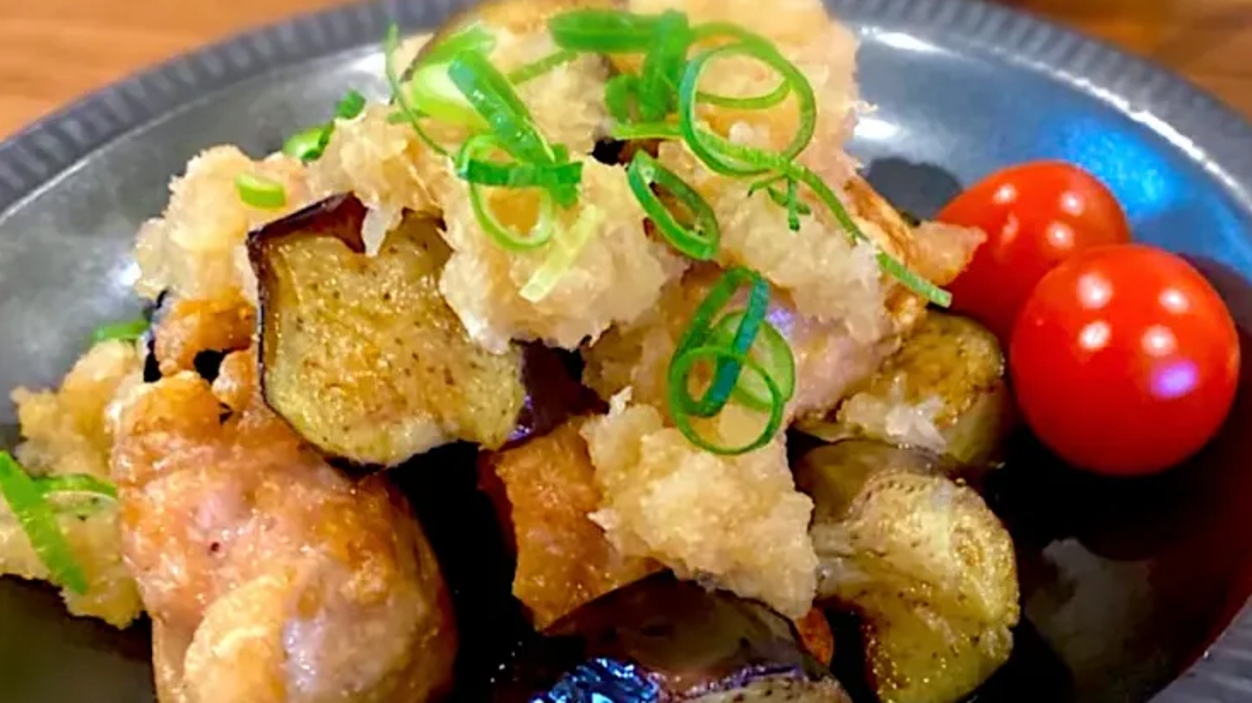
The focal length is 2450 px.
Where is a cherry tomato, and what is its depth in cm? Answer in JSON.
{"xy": [1124, 360], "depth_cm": 31.8}
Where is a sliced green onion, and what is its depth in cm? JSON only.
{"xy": [38, 522], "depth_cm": 31.2}
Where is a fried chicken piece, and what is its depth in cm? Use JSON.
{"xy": [271, 584], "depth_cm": 28.6}
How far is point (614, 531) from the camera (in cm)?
29.2
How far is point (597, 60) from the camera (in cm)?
31.6
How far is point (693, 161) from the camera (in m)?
0.302
